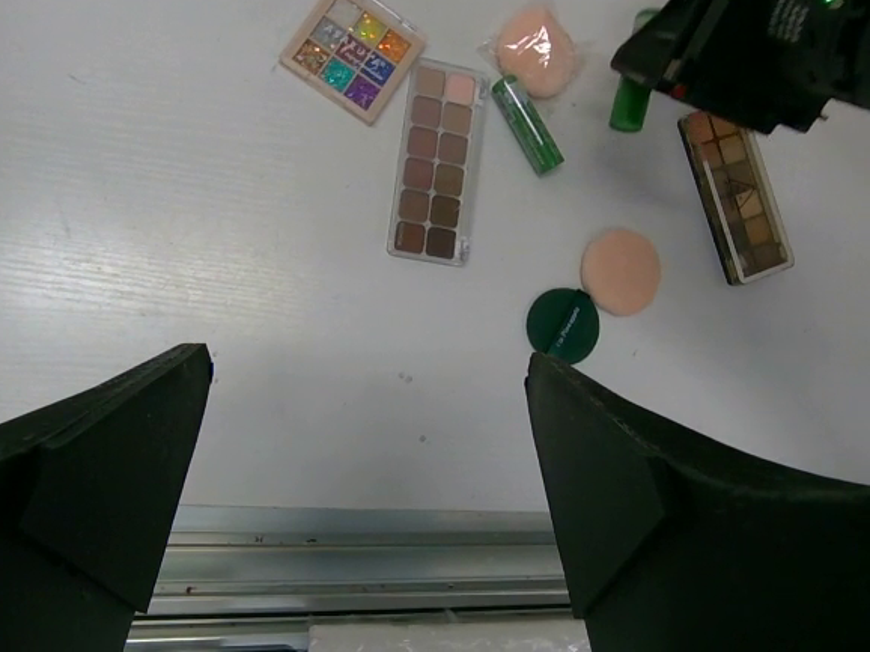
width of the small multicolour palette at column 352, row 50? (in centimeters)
approx. 7.0 centimeters

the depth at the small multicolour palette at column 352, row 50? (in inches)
approx. 14.8 inches

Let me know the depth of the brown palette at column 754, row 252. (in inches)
approx. 16.9 inches

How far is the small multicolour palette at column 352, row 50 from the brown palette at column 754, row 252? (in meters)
approx. 0.321 meters

